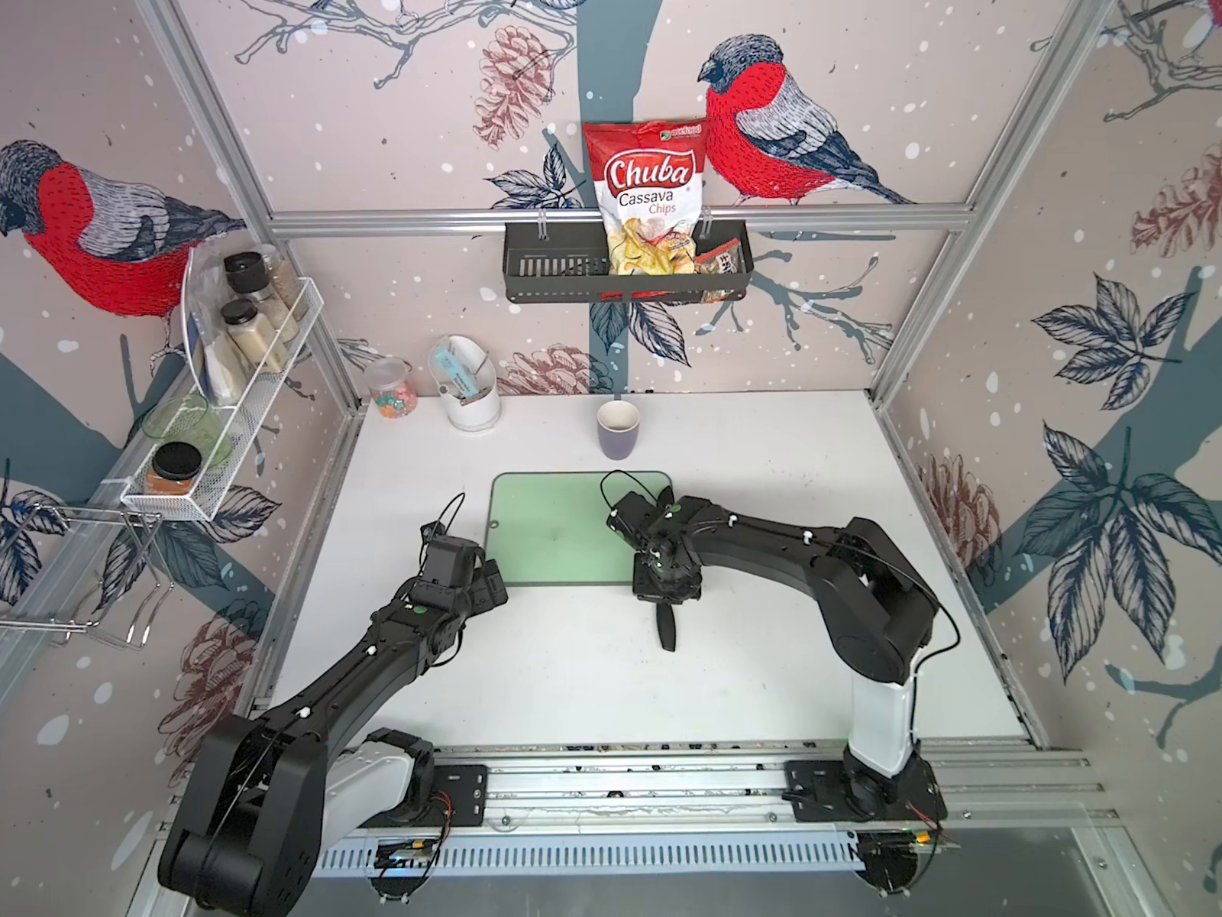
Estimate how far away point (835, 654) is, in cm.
54.1
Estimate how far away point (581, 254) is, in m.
0.96
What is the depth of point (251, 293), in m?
0.81
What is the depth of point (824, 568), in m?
0.51
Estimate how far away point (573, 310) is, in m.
1.13
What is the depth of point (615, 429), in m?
1.04
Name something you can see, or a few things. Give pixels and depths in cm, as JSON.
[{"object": "glass jar with candies", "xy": [392, 383], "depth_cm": 114.8}, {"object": "small dark snack packet", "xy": [729, 258], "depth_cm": 87.6}, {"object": "teal packet in holder", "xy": [463, 380], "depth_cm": 106.1}]
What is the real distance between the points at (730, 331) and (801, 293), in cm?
15.5
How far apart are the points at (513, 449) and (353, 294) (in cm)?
43.3
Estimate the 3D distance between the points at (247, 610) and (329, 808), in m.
0.54
